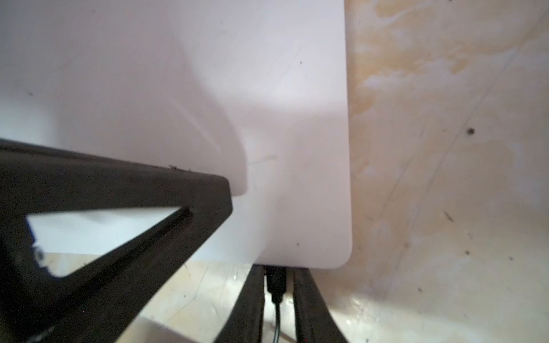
Q1. Would a move to the left bring the gripper in line with the white laptop near (208, 89)?
A1. Yes

Q2. What is the projected distance from the fingertips to the white laptop near (208, 89) along the approach direction? Give it in m. A rough figure will do.
A2. 0.03

Q3. Check the wrist cam and decide if the hand goes up or down to aim at the white laptop near (208, 89).
A3. up

